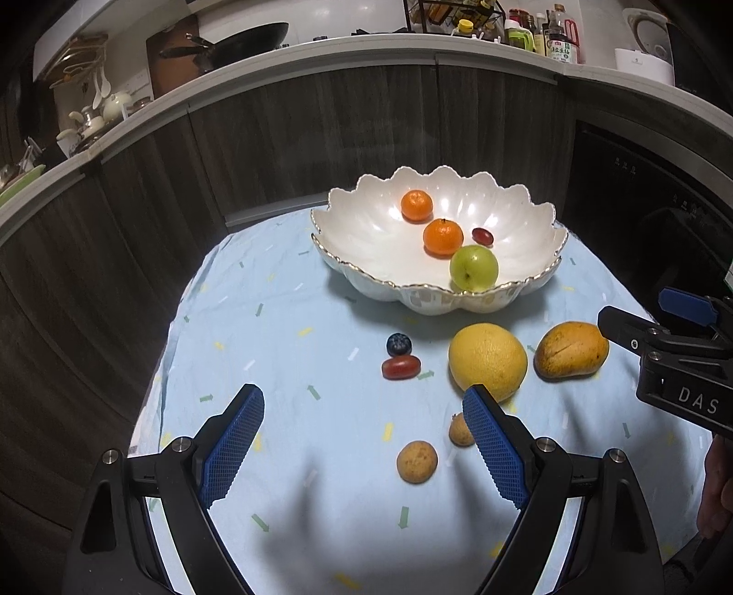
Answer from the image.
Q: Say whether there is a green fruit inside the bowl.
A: Yes, there is.
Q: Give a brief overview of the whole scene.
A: A table with a pale blue patterned cloth stands in a kitchen, holding a white scalloped bowl with a few fruits in it and more produce lying in front. Gripper jaws with blue pads reach in from the bottom, and another gripper is visible at the right. Dark wood-look cabinets with a light worktop curve around the background.
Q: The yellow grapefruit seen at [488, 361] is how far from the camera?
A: The yellow grapefruit seen at [488, 361] is at a depth of 16.5cm.
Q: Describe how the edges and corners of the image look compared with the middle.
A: Darker, with wide-angle distortion
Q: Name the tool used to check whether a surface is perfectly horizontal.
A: A spirit level
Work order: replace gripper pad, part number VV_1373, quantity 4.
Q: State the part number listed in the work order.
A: The part number is VV_1373.
